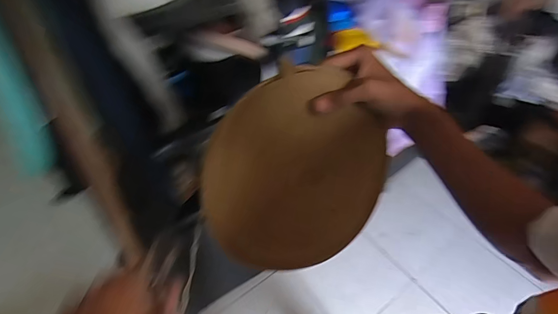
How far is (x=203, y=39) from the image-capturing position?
64.1 cm

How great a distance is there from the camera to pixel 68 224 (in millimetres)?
1919

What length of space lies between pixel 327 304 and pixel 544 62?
1.639 metres

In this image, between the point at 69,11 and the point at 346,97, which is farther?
the point at 69,11

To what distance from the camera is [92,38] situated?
0.475 m

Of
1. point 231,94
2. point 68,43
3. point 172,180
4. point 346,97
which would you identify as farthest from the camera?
point 172,180

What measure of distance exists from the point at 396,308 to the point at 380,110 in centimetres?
129.6

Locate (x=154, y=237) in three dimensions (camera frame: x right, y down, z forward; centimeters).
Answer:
(-28.4, 18.5, 75.3)

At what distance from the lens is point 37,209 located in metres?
2.012

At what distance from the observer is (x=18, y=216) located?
6.396 feet

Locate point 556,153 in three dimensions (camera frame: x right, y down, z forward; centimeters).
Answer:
(144.0, -2.0, 168.7)

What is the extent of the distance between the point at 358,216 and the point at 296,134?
0.145 m

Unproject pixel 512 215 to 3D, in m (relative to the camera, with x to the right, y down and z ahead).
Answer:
(0.302, 0.076, 0.423)

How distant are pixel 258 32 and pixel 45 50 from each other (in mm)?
368

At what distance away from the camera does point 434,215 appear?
157.9 cm

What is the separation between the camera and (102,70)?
0.499 meters

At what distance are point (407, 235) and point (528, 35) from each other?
116.9 cm

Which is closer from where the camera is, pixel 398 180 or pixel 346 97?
pixel 346 97

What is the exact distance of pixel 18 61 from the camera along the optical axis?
0.429 metres

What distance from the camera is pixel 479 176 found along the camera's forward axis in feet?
1.316

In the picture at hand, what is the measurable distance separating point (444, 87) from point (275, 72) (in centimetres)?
77.3

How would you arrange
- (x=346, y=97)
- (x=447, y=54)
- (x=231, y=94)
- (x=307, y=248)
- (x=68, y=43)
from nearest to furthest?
(x=346, y=97) → (x=307, y=248) → (x=68, y=43) → (x=231, y=94) → (x=447, y=54)

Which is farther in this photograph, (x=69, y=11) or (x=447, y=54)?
(x=447, y=54)
